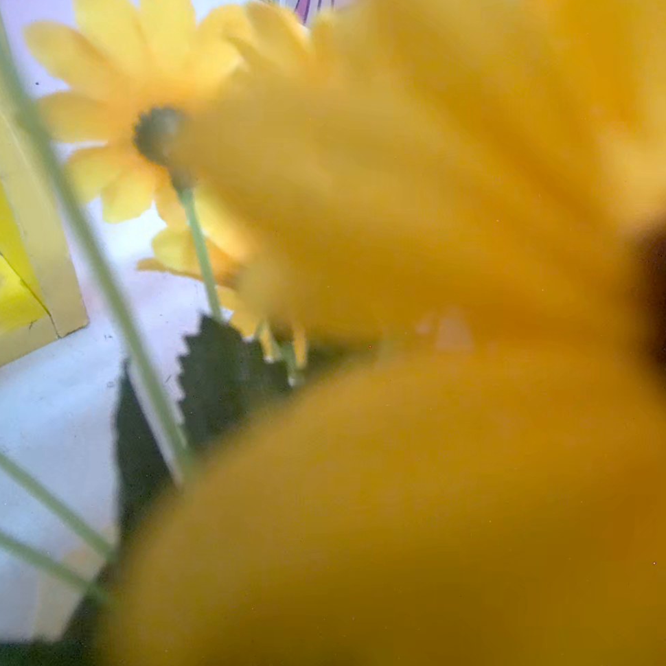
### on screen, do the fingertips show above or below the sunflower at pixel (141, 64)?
below

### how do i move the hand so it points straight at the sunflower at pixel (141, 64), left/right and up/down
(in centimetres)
left by 5.1; up by 9.1

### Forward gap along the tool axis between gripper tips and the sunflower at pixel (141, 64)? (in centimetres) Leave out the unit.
6.3

